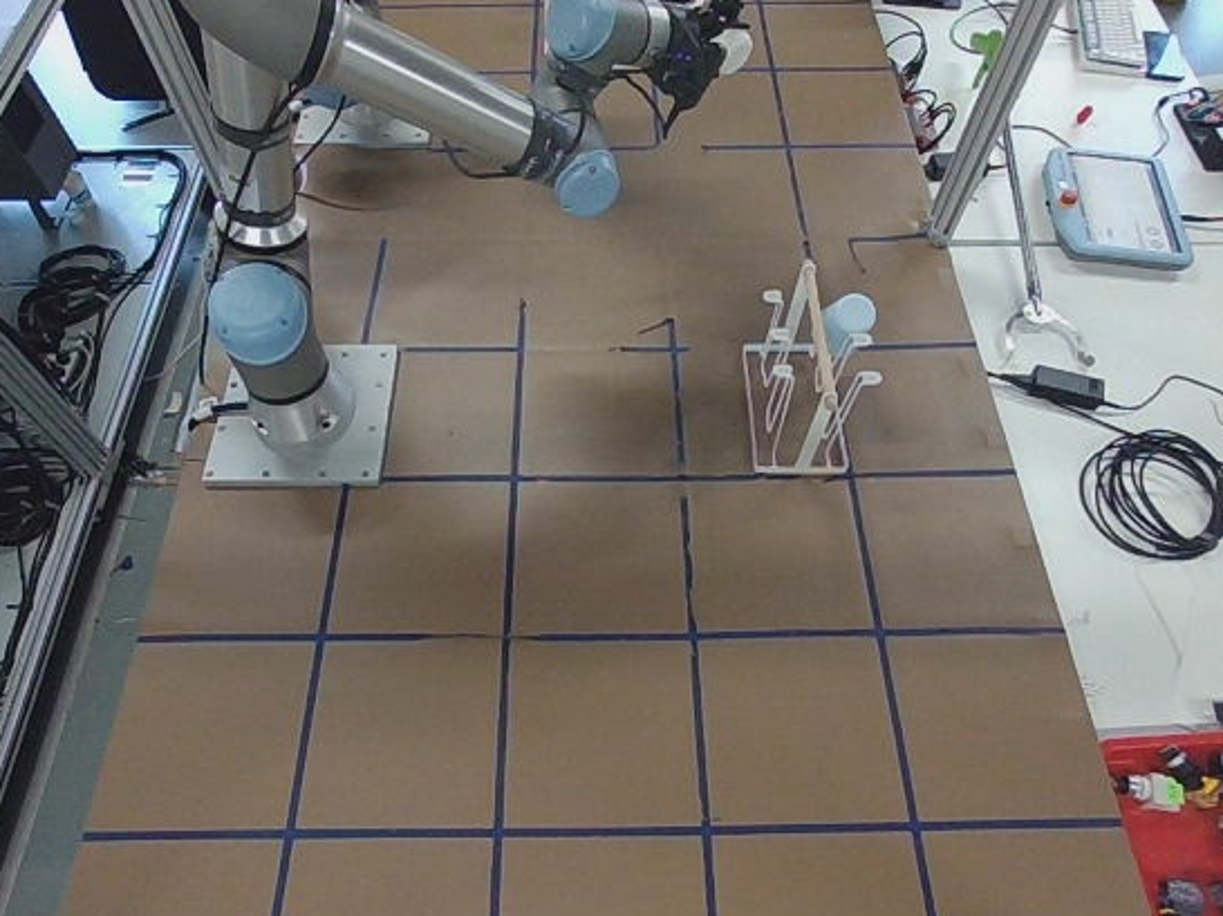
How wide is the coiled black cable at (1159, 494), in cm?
20.2
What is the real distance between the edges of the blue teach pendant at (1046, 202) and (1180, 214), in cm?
23.5
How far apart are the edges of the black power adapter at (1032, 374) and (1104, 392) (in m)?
0.111
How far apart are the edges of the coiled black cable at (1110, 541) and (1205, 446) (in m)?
0.233
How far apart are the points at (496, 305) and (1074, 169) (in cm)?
113.2
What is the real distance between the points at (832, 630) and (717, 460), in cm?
29.1
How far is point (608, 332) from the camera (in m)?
1.314
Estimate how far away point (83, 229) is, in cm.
238.9
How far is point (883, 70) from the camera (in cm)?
164.9
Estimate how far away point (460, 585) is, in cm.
109.7
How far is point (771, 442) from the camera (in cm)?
119.1
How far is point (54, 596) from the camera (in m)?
1.815
